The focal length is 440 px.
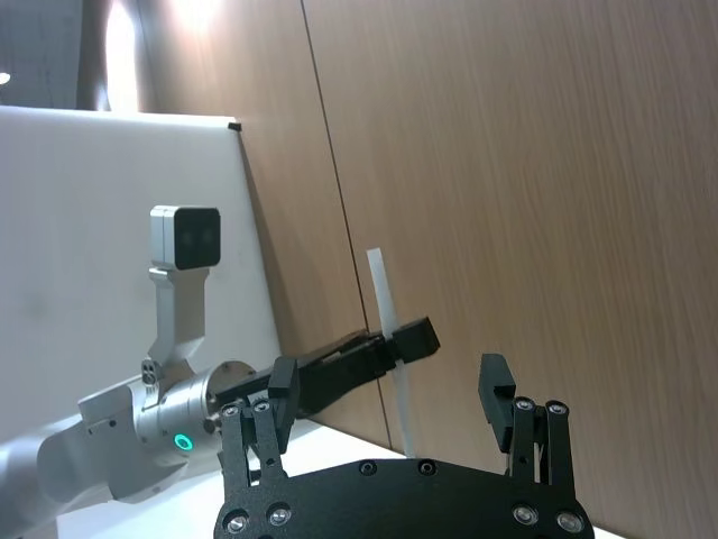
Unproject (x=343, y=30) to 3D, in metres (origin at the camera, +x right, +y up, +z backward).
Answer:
(-0.025, 0.343, -0.630)

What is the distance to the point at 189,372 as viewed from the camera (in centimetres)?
32.2

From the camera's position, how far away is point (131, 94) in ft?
5.708

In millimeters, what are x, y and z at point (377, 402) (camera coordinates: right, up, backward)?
(27, -219, -727)

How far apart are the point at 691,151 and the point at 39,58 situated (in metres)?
3.931

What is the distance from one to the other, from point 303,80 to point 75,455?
622 millimetres

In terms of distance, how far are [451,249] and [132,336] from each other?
609 mm

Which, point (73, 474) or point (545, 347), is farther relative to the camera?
point (545, 347)

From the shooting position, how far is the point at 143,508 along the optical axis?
68.6 centimetres

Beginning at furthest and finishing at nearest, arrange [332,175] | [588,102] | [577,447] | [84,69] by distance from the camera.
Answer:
[84,69] > [332,175] > [577,447] > [588,102]

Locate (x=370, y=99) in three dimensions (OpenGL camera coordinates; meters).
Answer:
(0.013, 0.236, -0.609)

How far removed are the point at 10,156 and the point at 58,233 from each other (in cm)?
14.0

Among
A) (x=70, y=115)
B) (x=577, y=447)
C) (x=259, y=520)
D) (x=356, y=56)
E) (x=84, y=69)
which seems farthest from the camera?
(x=84, y=69)

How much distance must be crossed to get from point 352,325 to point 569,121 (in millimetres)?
464

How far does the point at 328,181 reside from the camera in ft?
2.394

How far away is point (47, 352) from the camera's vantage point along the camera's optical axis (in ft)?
2.379

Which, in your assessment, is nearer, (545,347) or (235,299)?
(545,347)

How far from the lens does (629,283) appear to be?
380mm

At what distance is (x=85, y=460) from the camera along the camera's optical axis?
33.2 cm

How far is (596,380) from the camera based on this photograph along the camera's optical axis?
16.55 inches

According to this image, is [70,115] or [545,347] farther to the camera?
[70,115]

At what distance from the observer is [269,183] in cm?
89.9

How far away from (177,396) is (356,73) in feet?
1.654
